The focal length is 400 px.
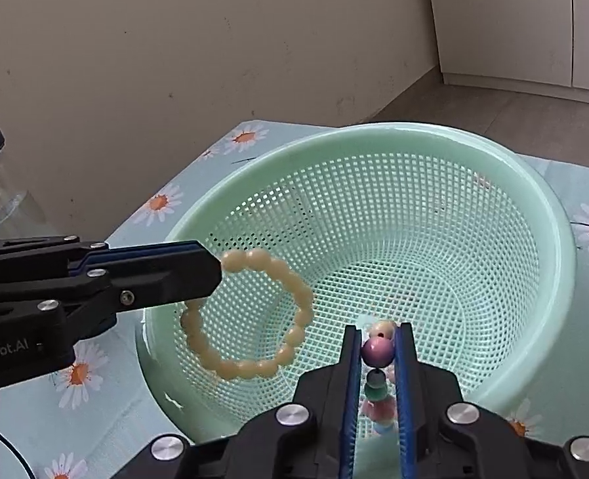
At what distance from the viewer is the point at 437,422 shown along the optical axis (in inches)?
2.96

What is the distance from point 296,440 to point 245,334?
17.4 cm

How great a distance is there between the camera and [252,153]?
1.477 feet

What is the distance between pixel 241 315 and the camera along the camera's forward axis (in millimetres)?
249

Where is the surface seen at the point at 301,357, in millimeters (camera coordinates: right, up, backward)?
(3, -68, -228)

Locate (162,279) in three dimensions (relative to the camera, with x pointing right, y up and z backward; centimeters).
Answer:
(-4.8, -1.4, -14.0)

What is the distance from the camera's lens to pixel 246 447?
70mm

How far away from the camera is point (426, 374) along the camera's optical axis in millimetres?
93

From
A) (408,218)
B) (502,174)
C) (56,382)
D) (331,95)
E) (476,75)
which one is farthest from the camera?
(476,75)

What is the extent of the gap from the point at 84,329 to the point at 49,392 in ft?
0.83

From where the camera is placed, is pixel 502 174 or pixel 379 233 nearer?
pixel 502 174

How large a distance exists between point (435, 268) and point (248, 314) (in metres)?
0.12

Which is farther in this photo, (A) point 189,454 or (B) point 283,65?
(B) point 283,65

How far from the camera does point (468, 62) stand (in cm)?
126.1

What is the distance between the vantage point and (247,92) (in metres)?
0.84

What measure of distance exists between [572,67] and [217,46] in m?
1.09

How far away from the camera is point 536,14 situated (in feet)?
3.16
